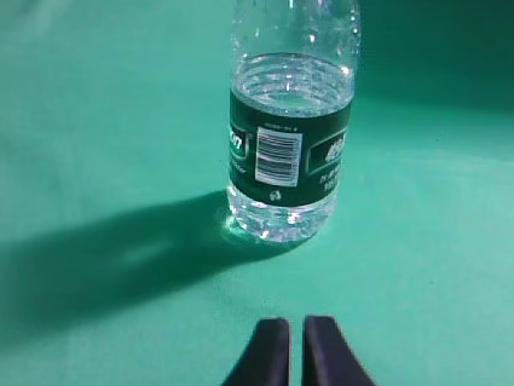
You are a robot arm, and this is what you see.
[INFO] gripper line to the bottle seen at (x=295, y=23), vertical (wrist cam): Up: 2.2 inches
